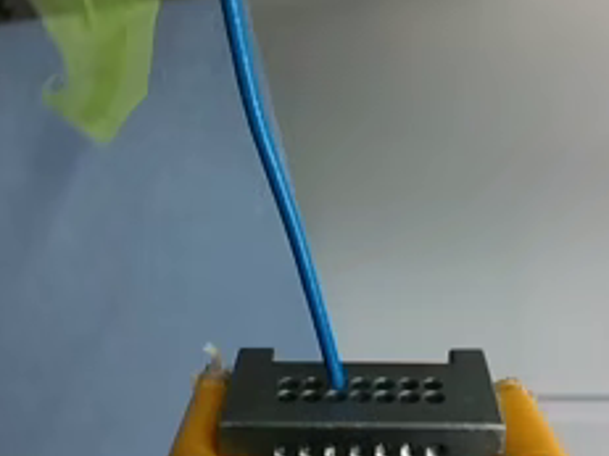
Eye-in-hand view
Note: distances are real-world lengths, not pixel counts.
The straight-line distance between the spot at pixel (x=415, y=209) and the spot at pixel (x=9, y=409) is 17 in.
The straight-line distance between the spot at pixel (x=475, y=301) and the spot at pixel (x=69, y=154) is 15 in.
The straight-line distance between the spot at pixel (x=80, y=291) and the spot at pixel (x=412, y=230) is 12 in.
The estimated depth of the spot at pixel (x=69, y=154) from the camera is 25 in.
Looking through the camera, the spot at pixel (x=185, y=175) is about 25 in away.
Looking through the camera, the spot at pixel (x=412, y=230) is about 28 in away.
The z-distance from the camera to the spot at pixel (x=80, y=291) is 28 in.
